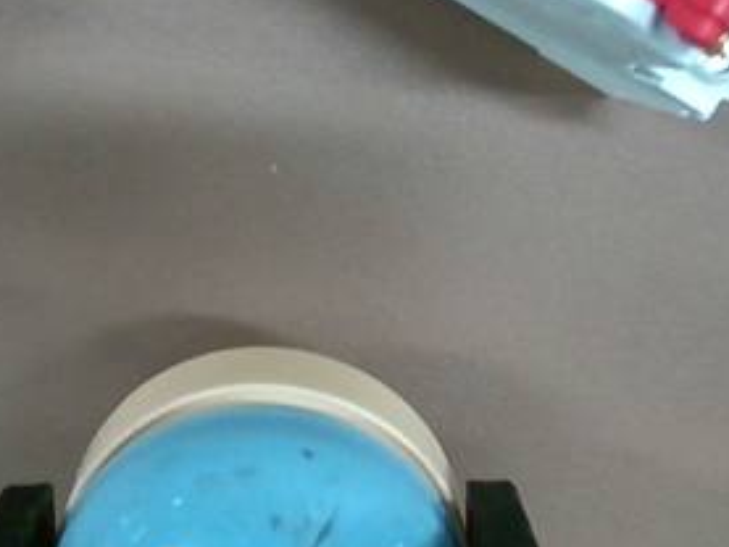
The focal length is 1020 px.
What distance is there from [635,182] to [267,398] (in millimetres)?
88

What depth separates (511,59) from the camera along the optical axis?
0.18m

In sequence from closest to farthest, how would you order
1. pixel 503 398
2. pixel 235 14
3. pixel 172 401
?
1. pixel 172 401
2. pixel 235 14
3. pixel 503 398

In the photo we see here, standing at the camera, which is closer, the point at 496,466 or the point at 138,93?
the point at 138,93

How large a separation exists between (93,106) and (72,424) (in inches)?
2.35

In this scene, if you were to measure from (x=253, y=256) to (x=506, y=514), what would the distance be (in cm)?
6.8

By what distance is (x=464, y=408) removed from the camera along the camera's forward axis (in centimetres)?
19.9

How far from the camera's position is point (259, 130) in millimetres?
183

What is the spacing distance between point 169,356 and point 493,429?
0.06 metres

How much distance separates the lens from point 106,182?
0.598 ft

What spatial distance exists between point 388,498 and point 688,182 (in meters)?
0.10

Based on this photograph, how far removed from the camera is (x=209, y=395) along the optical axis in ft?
0.47

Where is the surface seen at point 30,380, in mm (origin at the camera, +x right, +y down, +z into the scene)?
(-62, 20, 189)

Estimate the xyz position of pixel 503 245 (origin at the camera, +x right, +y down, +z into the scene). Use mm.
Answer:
(26, -5, 193)

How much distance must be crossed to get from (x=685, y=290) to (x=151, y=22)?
112mm

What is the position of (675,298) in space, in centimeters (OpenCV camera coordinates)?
(5.9, 0.4, 19.9)

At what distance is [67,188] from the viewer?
0.596ft

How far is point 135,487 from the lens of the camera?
0.430ft

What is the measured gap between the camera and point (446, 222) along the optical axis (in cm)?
19.0

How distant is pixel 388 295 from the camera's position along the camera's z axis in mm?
193

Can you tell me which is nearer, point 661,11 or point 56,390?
point 661,11

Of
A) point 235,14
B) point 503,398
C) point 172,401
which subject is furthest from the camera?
point 503,398

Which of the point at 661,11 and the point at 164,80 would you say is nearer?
the point at 661,11
